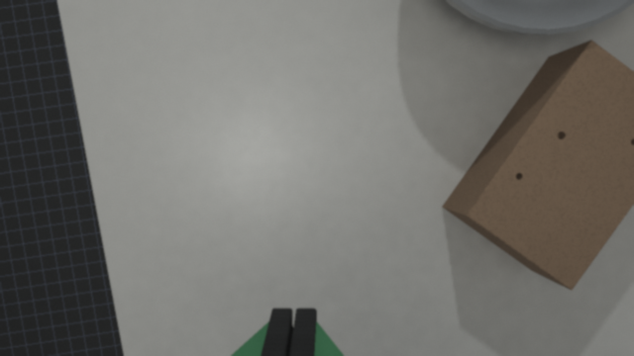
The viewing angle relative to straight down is 3°.
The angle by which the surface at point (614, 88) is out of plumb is 90°.
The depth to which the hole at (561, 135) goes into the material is 7 mm.
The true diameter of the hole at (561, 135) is 5 mm.
